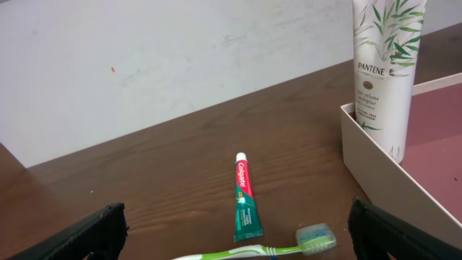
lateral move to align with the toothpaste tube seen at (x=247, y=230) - right by 1.8 cm
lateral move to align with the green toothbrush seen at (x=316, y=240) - right by 8.5 cm
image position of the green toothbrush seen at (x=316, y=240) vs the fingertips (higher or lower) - lower
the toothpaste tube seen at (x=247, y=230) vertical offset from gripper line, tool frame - down by 15.3 cm
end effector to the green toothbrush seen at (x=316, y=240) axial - 9.2 cm
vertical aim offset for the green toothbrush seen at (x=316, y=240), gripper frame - down by 13.1 cm
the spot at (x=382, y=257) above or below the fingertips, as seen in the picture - below
